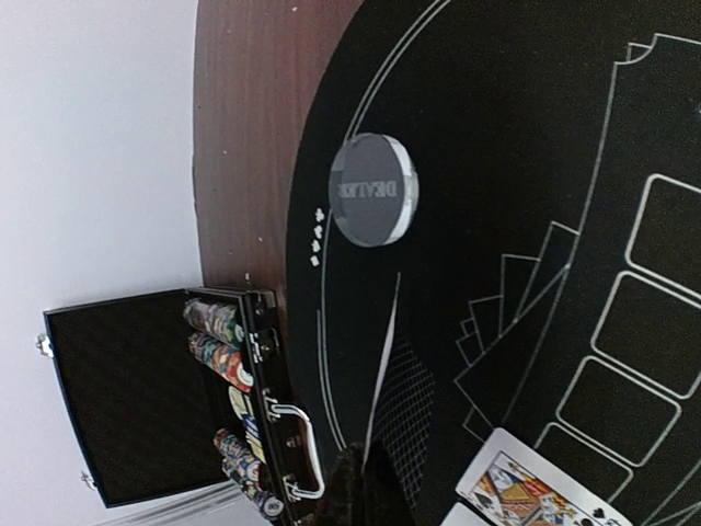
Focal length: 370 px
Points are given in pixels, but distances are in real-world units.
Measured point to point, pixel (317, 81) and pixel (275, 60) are 7.0 cm apart.
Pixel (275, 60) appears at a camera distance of 26.3 cm.
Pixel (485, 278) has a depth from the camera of 15.4 cm.
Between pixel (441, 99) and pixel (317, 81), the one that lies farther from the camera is pixel (317, 81).
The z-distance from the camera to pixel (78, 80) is 34.7 cm.
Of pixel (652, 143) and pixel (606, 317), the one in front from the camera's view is pixel (652, 143).
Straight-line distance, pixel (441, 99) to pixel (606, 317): 11.7 cm.
